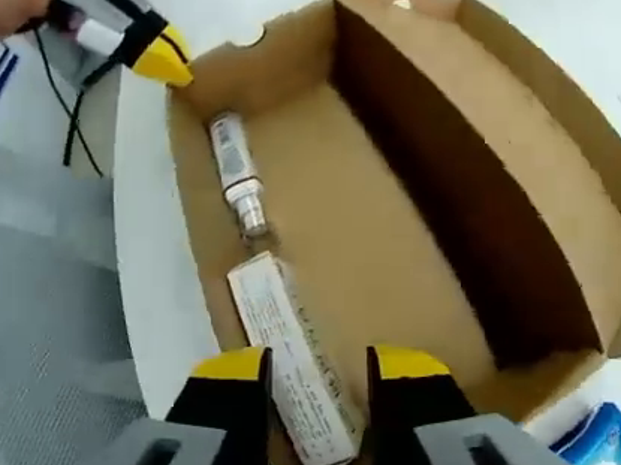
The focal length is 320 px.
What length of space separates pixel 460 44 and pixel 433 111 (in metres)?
0.120

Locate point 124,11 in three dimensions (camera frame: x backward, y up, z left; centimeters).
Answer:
(-16.1, 16.1, 14.1)

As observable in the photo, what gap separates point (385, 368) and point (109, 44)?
23.0 centimetres

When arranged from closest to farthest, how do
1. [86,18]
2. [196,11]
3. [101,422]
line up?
[86,18] → [101,422] → [196,11]

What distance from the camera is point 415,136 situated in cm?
19.6

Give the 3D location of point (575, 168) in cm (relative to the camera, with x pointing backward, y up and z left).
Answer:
(-16.5, 4.3, -19.2)

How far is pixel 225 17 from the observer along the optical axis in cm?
37.3

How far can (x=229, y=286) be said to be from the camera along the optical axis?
170 millimetres

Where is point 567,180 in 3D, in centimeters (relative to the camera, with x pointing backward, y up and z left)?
(-14.8, 3.0, -16.2)

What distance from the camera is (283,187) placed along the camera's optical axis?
0.245m

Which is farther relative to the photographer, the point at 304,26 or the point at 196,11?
the point at 196,11

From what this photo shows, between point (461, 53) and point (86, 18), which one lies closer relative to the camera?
point (86, 18)

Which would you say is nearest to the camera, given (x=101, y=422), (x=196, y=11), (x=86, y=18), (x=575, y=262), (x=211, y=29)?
(x=575, y=262)

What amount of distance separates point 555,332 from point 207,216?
209 millimetres

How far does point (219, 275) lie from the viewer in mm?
165

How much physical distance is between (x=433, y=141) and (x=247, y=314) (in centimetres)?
14.7

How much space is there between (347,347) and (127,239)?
22.6 cm

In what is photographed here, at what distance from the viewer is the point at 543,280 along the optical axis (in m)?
0.121

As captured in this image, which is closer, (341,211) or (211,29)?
(341,211)

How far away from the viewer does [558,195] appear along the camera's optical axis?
131 millimetres

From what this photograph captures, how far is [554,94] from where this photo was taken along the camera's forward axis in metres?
0.187

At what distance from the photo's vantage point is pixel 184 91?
219 mm

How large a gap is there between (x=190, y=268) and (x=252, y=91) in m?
0.157
